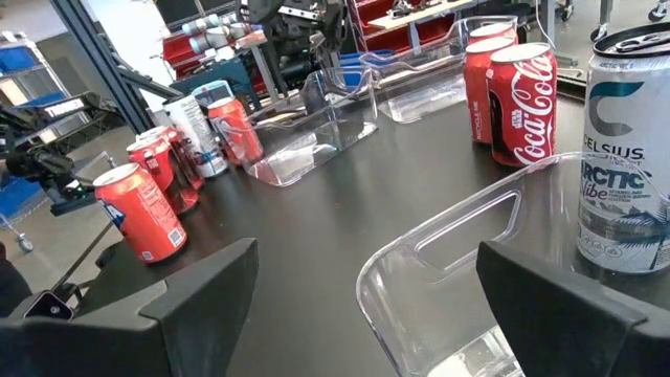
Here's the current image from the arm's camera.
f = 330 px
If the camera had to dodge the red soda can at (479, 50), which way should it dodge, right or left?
left
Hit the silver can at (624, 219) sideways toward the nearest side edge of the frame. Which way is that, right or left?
right
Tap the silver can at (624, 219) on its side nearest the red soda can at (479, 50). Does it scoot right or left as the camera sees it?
right
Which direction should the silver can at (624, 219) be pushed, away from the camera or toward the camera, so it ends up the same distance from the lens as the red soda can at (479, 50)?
away from the camera
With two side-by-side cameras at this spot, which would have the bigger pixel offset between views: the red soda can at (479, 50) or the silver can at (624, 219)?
the silver can
